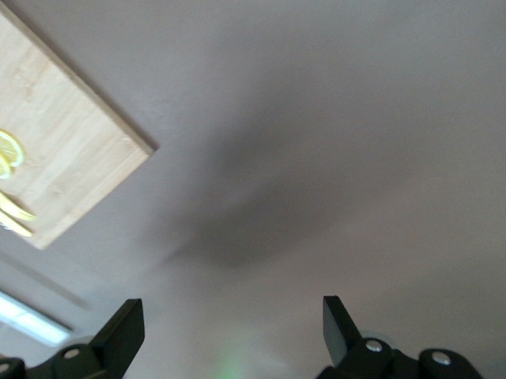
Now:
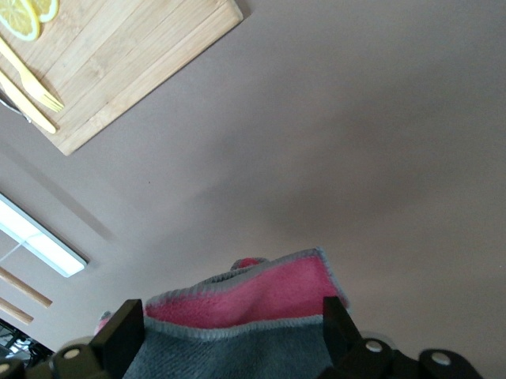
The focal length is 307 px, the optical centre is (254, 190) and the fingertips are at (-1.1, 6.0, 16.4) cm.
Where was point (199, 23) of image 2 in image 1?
[124, 159]
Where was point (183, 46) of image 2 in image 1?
[116, 173]
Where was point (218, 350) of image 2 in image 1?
out of view
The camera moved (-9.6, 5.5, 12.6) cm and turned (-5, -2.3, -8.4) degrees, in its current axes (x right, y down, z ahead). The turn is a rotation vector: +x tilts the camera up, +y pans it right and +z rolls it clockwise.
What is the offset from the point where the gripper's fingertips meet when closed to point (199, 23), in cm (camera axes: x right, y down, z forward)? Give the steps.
Match in image 1: (124, 159)
Lens distortion: small
Without the rotation = (124, 159) rotated by (5, 2.3, 8.4) degrees = (144, 115)
Shift in y = 115 - 23 = 92 px
Pixels from centre = 115 - 190 = -75 px
Depth = (focal length * move down - pixels from centre * move ahead) / shift = (307 * 5.5 - (-75) * 12.6) / 92 = (1688.5 - (-945)) / 92 = 2633.5 / 92 = 28.6 cm
Right of the camera: about -5.2 cm
Down from the camera: about -15.7 cm
Offset = (right, down, depth) - fingertips = (-5.2, -15.7, 28.6) - (-1.1, 6.0, 16.4) = (-4.1, -21.7, 12.2) cm
Between the fingers? no
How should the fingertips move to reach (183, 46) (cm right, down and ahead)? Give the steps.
Match in image 1: (116, 173)
Lens distortion: small
Without the rotation = (116, 173) rotated by (5, 2.3, 8.4) degrees = (135, 127)
Shift in y = 127 - 46 = 81 px
Pixels from centre = 127 - 190 = -63 px
Depth = (focal length * move down - pixels from centre * move ahead) / shift = (307 * 5.5 - (-63) * 12.6) / 81 = (1688.5 - (-793.8)) / 81 = 2482.3 / 81 = 30.6 cm
Right of the camera = (x - centre x) * depth / focal length = (183 - 254) * 30.6 / 307 = -7.1 cm
Down from the camera = (y - centre y) * depth / focal length = (46 - 190) * 30.6 / 307 = -14.4 cm
Offset = (right, down, depth) - fingertips = (-7.1, -14.4, 30.6) - (-1.1, 6.0, 16.4) = (-6.0, -20.4, 14.2) cm
Between the fingers? no
